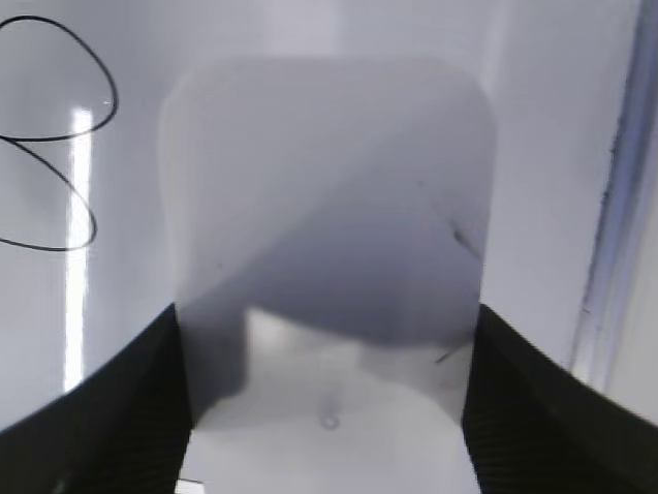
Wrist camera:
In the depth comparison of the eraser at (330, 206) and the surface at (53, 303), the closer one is the eraser at (330, 206).
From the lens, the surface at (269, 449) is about 11.3 cm away.
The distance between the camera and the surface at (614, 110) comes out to 23.1 cm.
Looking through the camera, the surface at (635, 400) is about 27.9 cm away.
